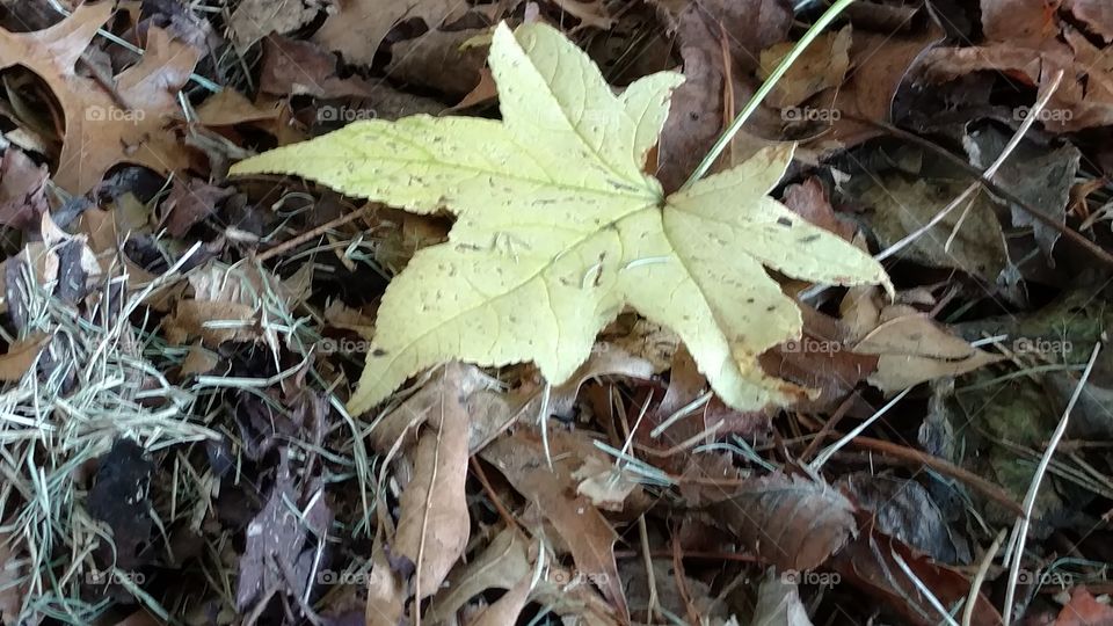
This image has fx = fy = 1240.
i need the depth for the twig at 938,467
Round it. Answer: 25 cm.
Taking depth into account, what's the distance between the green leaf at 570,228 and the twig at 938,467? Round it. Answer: 9 cm.
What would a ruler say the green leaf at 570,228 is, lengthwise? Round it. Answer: 12 cm.
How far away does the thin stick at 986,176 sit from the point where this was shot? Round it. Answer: 27 cm.
